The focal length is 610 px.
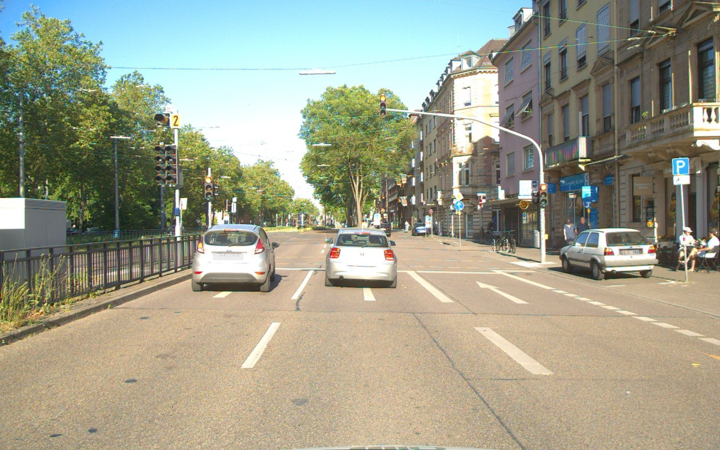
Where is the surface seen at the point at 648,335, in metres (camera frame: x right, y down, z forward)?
(4.21, 1.63, 9.03)

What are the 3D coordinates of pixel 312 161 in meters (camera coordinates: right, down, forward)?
(-6.71, -7.22, 76.43)

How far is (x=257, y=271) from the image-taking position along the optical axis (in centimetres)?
1290

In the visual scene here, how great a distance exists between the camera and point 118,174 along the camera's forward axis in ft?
211

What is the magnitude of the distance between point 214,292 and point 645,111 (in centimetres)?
1811

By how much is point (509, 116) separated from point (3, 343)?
3807 cm

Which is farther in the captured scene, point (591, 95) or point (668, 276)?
point (591, 95)

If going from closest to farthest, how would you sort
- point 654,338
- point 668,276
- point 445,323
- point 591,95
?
1. point 654,338
2. point 445,323
3. point 668,276
4. point 591,95

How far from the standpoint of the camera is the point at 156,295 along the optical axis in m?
12.4

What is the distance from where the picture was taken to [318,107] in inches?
3010

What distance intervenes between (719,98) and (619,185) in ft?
24.2

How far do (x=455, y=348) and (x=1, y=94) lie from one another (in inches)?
1821

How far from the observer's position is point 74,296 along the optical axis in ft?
33.5

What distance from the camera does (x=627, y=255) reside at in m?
17.2

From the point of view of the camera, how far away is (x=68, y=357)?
669 cm

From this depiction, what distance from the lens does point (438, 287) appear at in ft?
51.1

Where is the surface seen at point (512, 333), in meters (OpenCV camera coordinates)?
(2.16, 1.58, 8.94)

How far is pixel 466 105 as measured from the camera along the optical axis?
6416 centimetres

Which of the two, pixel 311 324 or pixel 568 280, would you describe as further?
pixel 568 280

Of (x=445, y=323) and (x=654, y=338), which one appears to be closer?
(x=654, y=338)

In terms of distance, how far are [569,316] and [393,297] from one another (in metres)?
3.76

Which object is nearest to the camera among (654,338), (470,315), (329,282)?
(654,338)

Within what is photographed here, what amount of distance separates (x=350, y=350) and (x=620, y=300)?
8330 millimetres
